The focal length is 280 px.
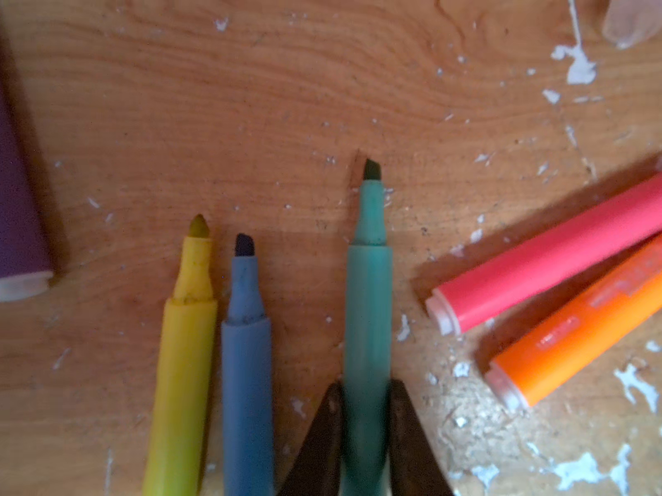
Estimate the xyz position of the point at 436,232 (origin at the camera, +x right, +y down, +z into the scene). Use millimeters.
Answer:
(38, -5, 96)

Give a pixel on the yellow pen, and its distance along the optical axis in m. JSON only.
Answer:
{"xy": [185, 365], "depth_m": 0.093}

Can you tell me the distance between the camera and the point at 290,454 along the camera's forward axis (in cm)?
10.3

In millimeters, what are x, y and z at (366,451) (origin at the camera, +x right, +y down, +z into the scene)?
(11, 57, 84)

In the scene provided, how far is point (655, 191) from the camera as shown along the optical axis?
0.078 metres

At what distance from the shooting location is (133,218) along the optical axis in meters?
0.107

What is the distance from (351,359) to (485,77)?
10.2 centimetres

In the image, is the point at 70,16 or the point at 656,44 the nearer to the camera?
the point at 656,44

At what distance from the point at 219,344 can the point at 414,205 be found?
83 mm

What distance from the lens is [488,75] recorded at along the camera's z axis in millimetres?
92

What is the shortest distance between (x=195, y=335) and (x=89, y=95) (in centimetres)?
9.0

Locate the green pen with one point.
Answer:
(368, 301)

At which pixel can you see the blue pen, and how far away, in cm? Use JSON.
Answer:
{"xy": [245, 377], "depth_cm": 9.1}

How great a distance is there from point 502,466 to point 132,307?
0.141 m

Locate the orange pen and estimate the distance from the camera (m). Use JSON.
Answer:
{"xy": [627, 309], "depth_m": 0.078}

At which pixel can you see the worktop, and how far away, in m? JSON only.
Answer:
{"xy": [344, 86], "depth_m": 0.098}

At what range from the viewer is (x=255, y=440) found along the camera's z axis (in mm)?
92

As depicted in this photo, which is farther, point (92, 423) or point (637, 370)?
point (92, 423)

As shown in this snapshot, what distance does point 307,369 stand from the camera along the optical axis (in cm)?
10.2

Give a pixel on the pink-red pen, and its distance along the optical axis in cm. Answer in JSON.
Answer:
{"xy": [580, 253], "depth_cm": 8.0}

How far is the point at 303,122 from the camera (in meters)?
0.100

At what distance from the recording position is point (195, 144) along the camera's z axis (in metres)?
0.104
